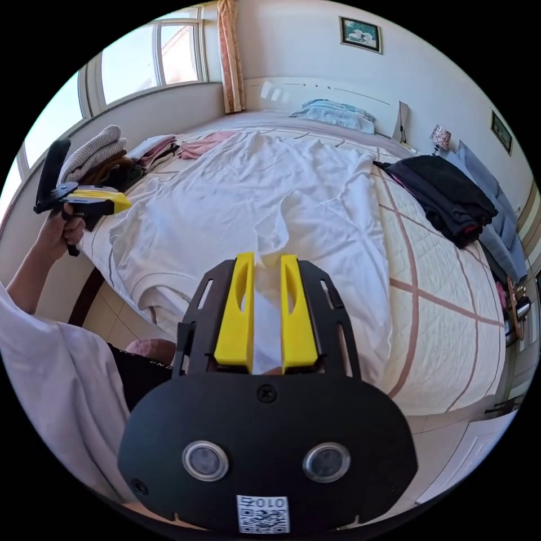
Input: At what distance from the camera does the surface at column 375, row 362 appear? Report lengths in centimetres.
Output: 13.5 centimetres
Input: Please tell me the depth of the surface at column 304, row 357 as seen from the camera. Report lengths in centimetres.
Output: 6.1 centimetres
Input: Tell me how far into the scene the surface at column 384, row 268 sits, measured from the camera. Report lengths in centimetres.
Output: 18.3 centimetres
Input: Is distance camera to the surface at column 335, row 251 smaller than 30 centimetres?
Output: yes
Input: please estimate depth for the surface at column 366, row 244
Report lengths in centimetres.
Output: 20.3 centimetres
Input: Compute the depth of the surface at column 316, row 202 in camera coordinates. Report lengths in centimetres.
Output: 25.2 centimetres
